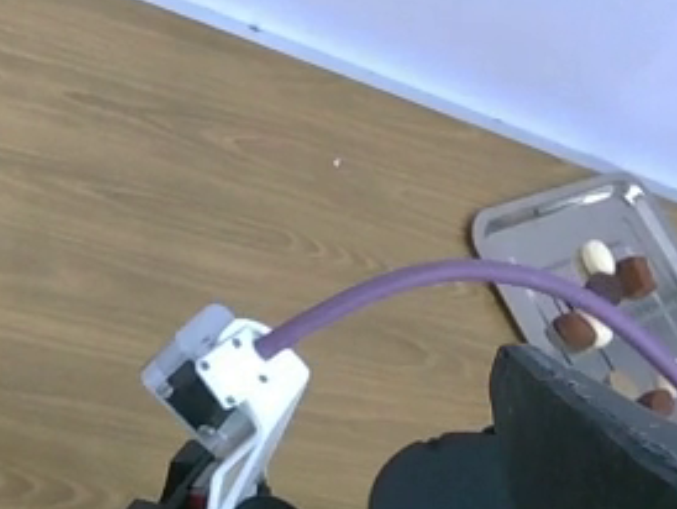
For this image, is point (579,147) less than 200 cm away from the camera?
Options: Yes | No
Yes
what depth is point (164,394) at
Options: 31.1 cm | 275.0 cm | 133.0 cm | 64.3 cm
31.1 cm
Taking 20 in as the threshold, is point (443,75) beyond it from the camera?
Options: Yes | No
Yes
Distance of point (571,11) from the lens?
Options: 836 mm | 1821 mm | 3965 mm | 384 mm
836 mm
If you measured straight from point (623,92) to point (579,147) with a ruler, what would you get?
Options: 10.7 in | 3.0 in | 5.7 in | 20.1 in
3.0 in
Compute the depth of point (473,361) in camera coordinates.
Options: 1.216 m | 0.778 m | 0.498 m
0.778 m
